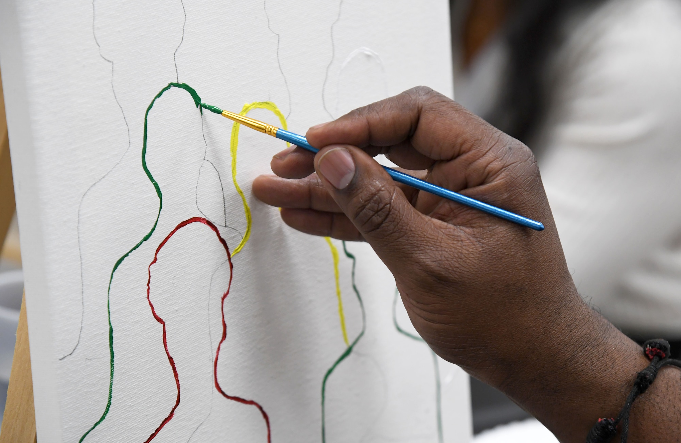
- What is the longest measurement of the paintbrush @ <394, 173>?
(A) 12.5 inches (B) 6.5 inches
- B
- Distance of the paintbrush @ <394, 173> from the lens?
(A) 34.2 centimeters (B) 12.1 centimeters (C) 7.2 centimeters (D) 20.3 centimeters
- A
